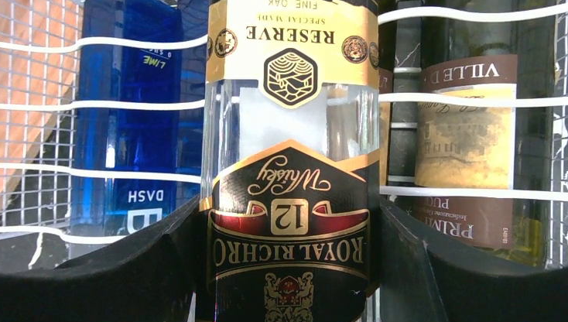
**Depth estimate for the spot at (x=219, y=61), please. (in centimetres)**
11.6 centimetres

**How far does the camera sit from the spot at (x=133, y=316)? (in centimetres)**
7.8 centimetres

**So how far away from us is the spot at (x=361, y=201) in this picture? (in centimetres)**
11.3 centimetres

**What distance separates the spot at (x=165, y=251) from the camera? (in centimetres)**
9.6 centimetres

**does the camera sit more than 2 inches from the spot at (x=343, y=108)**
yes

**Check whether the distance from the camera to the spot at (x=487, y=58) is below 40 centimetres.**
yes

